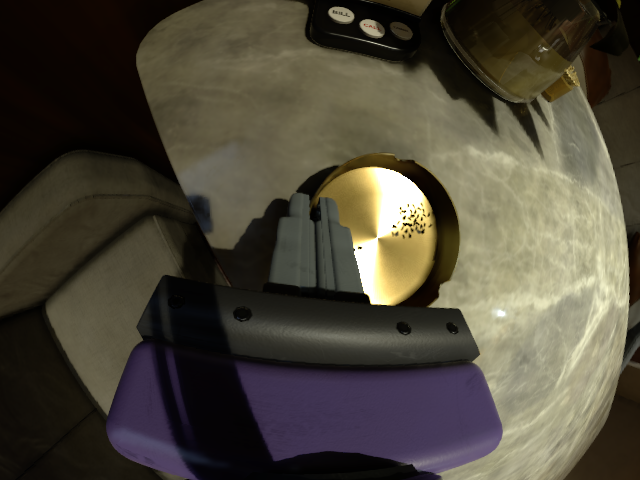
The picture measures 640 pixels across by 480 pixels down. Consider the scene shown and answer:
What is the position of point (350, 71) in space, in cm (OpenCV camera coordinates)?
(2.7, -14.7, 18.9)

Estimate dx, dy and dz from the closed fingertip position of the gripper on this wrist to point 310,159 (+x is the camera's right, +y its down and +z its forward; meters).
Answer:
(-0.001, -0.045, 0.030)

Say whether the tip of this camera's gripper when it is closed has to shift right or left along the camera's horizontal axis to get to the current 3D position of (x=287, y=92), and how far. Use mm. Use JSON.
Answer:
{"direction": "left", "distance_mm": 20}

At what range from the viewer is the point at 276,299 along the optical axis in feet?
0.21

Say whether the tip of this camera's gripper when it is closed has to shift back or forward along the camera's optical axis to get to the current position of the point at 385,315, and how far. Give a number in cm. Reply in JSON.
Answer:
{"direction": "back", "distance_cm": 8.4}

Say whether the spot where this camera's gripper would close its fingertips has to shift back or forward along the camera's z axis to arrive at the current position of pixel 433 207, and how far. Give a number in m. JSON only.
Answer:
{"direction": "forward", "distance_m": 0.024}

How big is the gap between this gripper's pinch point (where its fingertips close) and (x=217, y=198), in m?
0.07

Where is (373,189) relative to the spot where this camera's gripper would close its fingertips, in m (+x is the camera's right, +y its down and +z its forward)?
(0.043, -0.021, 0.020)

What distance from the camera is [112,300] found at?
398 mm

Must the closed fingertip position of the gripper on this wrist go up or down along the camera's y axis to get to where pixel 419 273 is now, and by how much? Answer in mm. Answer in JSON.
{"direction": "down", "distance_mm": 39}

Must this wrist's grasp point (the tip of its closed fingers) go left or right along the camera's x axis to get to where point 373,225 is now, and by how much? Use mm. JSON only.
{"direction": "right", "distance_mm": 43}

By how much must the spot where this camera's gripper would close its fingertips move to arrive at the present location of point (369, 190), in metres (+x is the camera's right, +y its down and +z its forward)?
(0.040, -0.020, 0.020)

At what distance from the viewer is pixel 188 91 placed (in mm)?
168

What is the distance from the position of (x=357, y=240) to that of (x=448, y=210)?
2.66 inches

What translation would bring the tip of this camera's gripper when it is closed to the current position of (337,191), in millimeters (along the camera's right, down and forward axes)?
(18, -18, 16)

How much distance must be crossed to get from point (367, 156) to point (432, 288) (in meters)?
0.10

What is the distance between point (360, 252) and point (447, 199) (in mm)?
70

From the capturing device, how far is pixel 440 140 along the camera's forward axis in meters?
0.20

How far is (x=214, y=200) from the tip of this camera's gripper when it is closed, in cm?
7.3

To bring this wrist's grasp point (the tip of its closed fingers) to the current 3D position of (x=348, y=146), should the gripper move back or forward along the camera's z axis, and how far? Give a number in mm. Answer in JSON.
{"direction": "forward", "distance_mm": 35}
